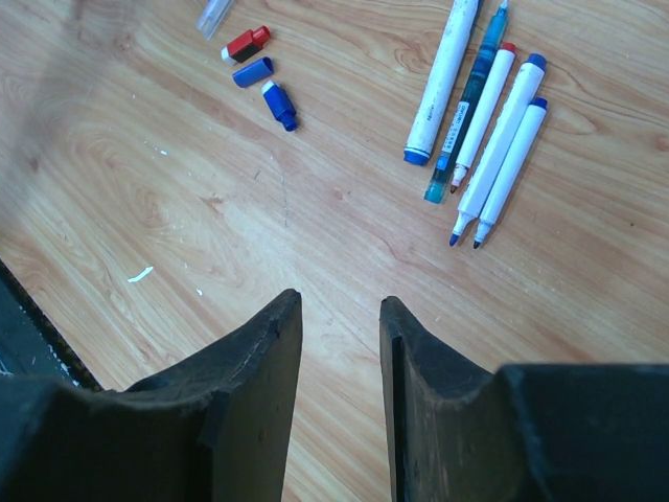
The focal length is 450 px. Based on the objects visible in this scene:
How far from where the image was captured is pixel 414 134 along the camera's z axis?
0.259 meters

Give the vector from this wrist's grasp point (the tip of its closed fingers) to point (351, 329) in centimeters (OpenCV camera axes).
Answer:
(1.0, 3.4, 14.0)

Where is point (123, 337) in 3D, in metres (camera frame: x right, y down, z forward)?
(-0.183, 0.075, 0.400)

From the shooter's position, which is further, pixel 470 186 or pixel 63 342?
pixel 63 342

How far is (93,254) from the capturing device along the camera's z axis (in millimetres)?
427

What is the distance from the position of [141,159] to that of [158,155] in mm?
22

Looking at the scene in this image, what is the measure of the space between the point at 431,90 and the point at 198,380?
0.226m

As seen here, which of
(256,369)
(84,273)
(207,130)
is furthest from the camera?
(84,273)

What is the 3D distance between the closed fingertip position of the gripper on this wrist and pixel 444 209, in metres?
0.136

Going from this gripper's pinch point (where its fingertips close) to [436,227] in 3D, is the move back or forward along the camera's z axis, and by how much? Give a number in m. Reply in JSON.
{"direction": "forward", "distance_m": 0.115}

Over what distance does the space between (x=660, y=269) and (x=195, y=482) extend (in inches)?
9.07

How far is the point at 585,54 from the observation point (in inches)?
8.98

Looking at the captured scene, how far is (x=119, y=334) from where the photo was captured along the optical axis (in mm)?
403

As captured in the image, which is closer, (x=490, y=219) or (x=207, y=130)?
(x=490, y=219)

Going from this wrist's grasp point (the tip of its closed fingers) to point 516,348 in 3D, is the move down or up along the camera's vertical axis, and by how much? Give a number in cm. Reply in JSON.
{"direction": "down", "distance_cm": 3.6}

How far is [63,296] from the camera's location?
1.468ft

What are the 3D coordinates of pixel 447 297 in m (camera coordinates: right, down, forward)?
(0.067, 0.027, 0.259)

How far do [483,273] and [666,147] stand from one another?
0.108 metres

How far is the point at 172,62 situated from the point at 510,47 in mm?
280

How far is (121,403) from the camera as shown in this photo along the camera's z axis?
1.68 inches

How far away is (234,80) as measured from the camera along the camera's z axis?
1.108ft

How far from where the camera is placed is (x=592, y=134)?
8.87 inches

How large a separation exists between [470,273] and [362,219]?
0.078 m

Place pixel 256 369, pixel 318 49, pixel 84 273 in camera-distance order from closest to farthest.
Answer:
pixel 256 369, pixel 318 49, pixel 84 273

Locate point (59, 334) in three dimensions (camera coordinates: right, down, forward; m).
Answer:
(-0.271, 0.082, 0.454)

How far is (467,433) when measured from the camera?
1.80 inches

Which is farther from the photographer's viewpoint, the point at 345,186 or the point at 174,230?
the point at 174,230
